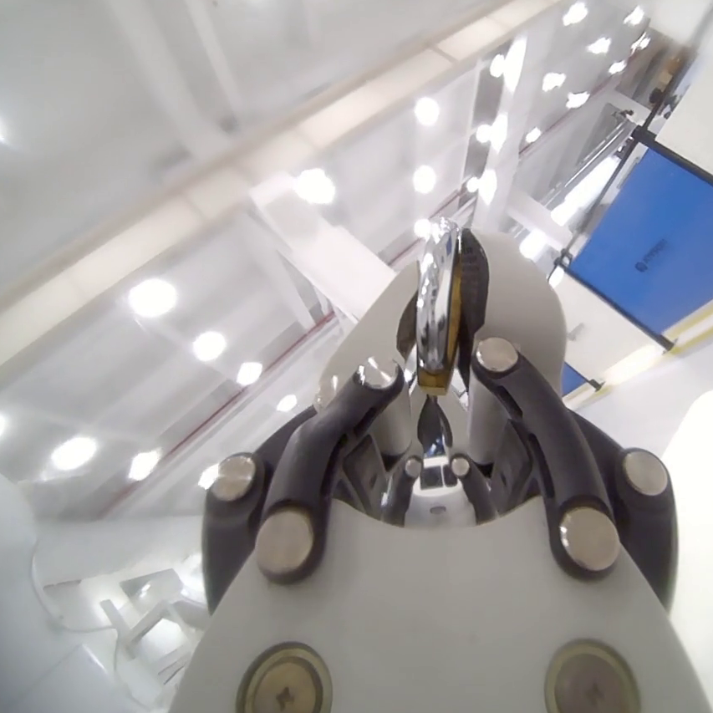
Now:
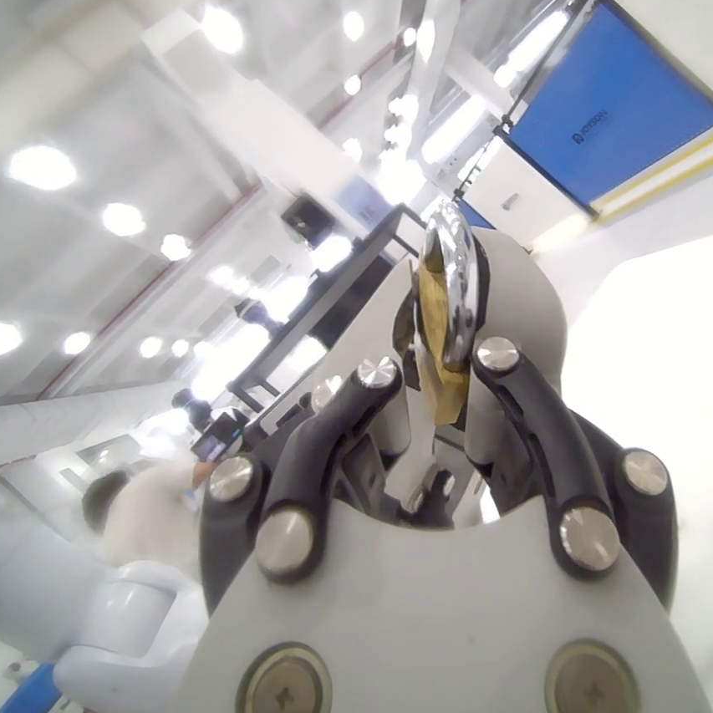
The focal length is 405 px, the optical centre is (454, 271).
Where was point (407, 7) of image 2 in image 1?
[470, 163]
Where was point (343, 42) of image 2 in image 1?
[414, 194]
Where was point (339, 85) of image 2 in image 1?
[409, 228]
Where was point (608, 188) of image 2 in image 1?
[680, 317]
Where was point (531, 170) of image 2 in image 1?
[594, 299]
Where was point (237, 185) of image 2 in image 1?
[313, 316]
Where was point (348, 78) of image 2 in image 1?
[418, 222]
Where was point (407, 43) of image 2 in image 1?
[470, 190]
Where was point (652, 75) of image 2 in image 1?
[709, 205]
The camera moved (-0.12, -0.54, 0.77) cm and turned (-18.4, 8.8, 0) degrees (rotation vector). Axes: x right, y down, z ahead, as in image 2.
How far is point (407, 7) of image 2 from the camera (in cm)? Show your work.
Match in image 1: (470, 163)
Lens distortion: too large to triangulate
Depth ≈ 465.8 cm
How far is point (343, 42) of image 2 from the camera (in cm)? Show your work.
Match in image 1: (414, 194)
Lens distortion: small
Without the rotation = (414, 194) rotated by (18.4, -8.8, 0) degrees = (340, 40)
Parallax in x = 340 − 343 = -3 px, too small to triangulate
Depth ≈ 426.0 cm
